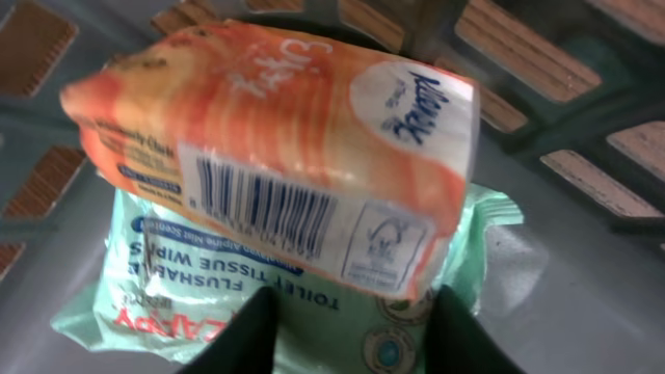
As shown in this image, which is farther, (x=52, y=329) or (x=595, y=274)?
(x=52, y=329)

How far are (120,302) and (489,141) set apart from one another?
0.375 ft

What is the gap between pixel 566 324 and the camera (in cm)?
10.1

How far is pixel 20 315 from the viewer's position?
117 mm

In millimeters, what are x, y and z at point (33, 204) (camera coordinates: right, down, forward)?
(-88, 5, 98)

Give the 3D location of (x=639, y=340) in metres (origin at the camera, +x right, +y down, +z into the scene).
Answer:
(0.090, 0.045, 0.098)

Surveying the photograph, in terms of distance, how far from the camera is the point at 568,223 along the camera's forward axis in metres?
0.097

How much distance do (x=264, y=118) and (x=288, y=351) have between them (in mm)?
62

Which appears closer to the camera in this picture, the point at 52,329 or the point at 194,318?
the point at 194,318

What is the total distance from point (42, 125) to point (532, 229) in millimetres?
137

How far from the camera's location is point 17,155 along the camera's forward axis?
85mm

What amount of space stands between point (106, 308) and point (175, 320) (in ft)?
0.079

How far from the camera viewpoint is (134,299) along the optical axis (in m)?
0.093

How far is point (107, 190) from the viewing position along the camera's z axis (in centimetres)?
11.0

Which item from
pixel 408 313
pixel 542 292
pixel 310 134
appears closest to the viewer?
pixel 310 134

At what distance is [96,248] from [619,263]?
0.165 metres

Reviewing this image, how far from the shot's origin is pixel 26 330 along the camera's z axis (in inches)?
4.71

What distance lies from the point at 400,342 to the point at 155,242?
0.069 metres

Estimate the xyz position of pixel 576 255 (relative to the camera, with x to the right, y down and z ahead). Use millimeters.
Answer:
(71, 20, 98)

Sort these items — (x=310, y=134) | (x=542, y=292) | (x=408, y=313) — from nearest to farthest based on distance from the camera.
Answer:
(x=310, y=134), (x=408, y=313), (x=542, y=292)

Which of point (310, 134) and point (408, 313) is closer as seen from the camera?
point (310, 134)

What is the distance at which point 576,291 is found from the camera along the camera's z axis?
3.94 inches

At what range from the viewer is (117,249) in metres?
0.095
